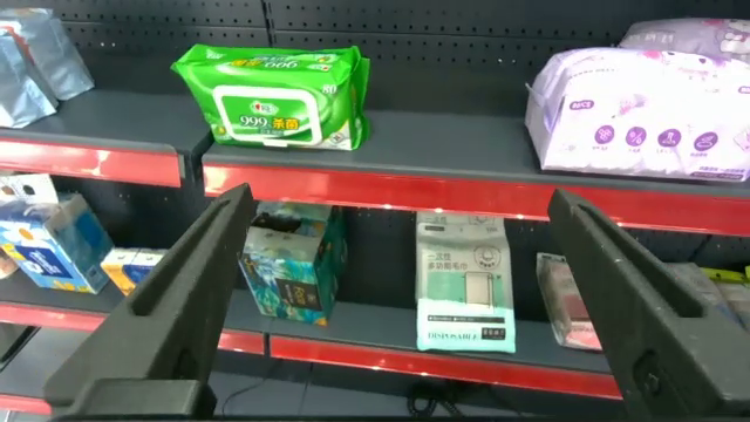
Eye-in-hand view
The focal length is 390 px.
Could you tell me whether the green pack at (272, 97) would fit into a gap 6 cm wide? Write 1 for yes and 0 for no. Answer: 0
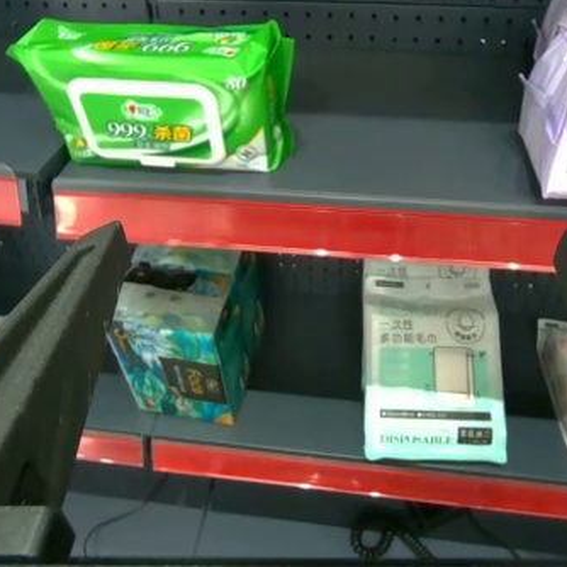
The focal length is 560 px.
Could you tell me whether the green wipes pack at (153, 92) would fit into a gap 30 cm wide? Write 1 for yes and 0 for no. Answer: 1
